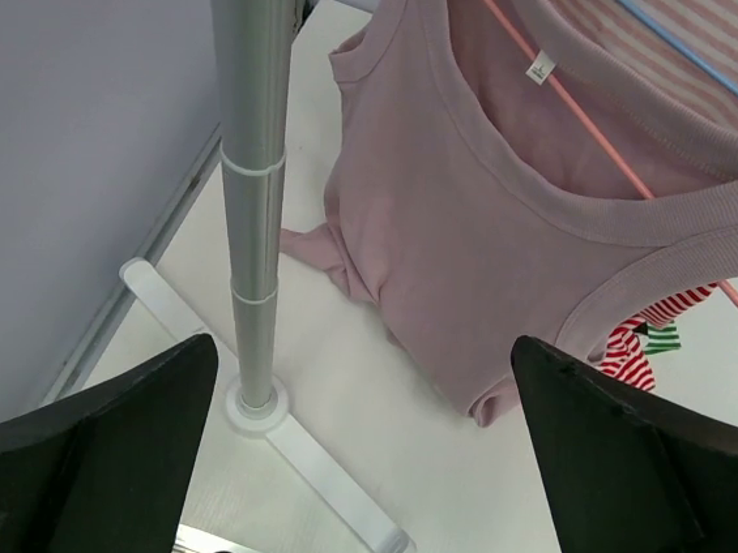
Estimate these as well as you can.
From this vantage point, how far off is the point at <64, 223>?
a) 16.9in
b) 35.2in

a) 16.9in

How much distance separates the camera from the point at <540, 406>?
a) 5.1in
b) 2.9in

a) 5.1in

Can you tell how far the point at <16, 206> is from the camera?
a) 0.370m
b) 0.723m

a) 0.370m

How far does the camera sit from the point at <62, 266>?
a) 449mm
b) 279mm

a) 449mm

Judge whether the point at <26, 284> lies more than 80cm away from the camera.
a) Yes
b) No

b) No

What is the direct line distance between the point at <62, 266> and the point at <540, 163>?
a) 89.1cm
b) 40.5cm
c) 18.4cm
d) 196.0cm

b) 40.5cm

